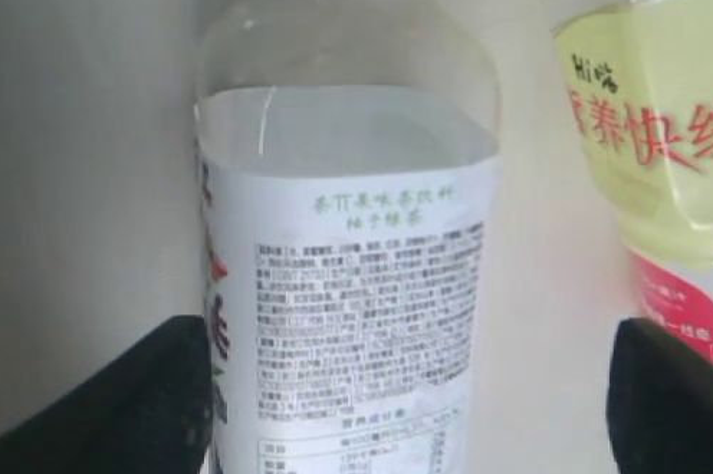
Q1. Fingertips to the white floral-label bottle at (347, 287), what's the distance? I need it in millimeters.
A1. The separation between the fingertips and the white floral-label bottle at (347, 287) measures 21 mm.

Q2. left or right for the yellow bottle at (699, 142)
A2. To line up with the yellow bottle at (699, 142), the gripper must shift right.

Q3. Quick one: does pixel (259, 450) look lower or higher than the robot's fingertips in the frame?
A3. Pixel (259, 450) is lower in the frame.

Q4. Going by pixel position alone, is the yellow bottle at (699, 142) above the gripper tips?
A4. Yes.

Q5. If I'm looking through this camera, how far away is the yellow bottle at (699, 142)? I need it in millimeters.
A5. The yellow bottle at (699, 142) has a depth from the camera of 158 mm.

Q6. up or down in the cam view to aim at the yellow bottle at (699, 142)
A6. For the jaws to point directly at the yellow bottle at (699, 142), the camera frame direction is up.

